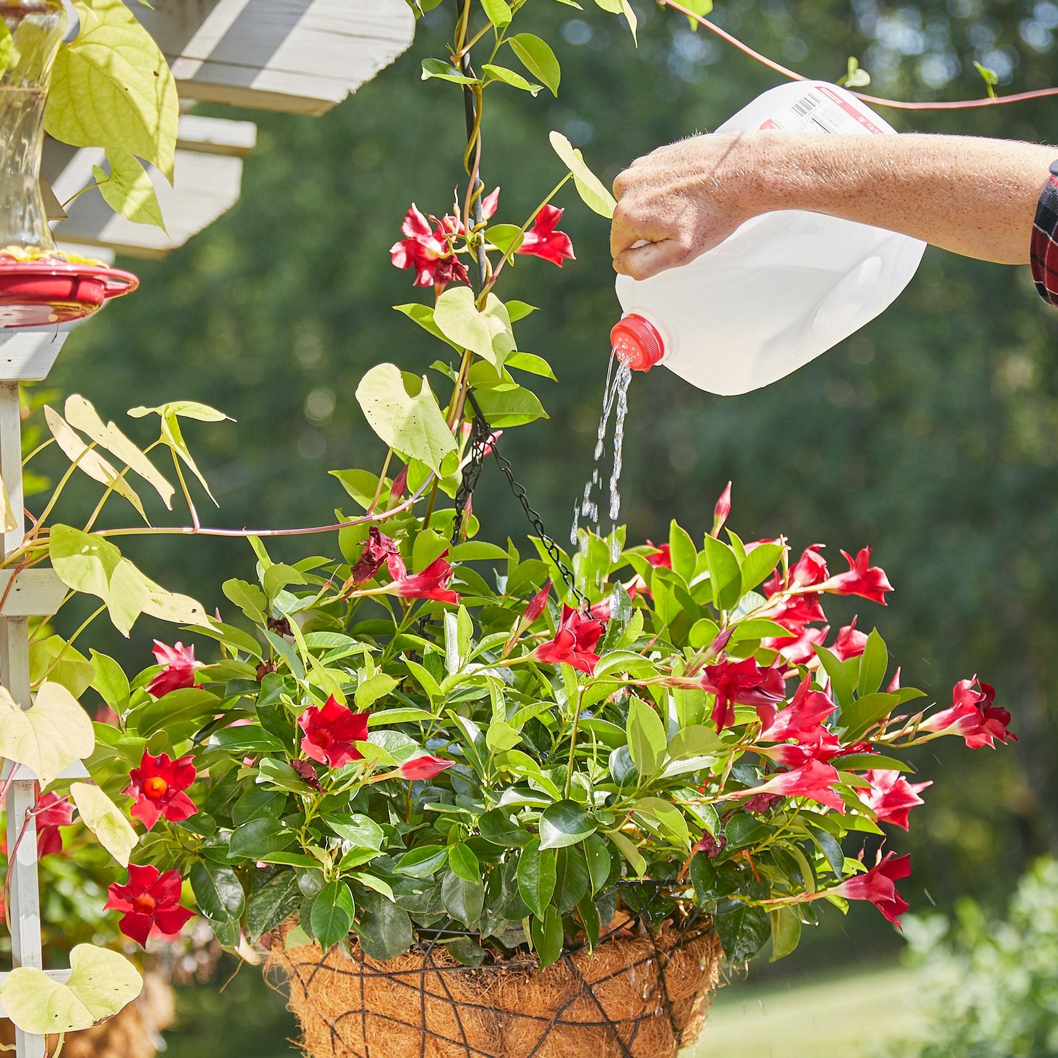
Q: Next, the distance between the printed label on jug at (821,114) and the white plastic jug at (770,274). (in cm) Roughly is fine.
A: About 13 cm, straight-line.
Q: Work out how far the printed label on jug at (821,114) is from the camera's viewpoint. (in cm) Roughly is fine.
A: 126 cm or so.
Q: Determine whether the white plastic jug at (770,274) is located at a distance greater than 200 cm from the camera. Reply YES or NO.
A: NO
Q: Could you work out the distance between the spot at (882,788) and the spot at (323,827)? (in cm) Roughly is fine.
A: Close to 38 cm.
Q: The spot at (458,503) — depth? (in cm) Roughly is fine.
A: It's about 120 cm away.
Q: I'm wondering how far the spot at (458,503) is from the spot at (275,613). (in cm) Roughly is fine.
A: Around 16 cm.
Q: Say the depth of the spot at (882,788). (in cm) Roughly is fine.
A: It's roughly 117 cm from the lens.
Q: The spot at (323,827): less than 60 cm from camera? Reply YES or NO.
A: NO
